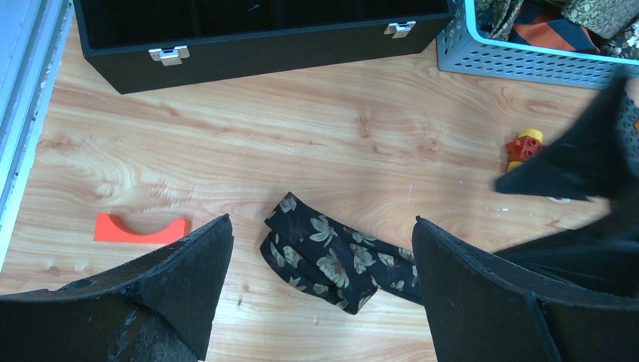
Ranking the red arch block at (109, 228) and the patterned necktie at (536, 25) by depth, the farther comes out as the patterned necktie.
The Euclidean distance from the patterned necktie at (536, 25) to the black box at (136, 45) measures 43 cm.
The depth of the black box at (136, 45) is 32 cm.
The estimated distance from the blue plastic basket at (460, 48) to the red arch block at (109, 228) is 40 cm.
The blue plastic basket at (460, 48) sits 36 cm from the camera.
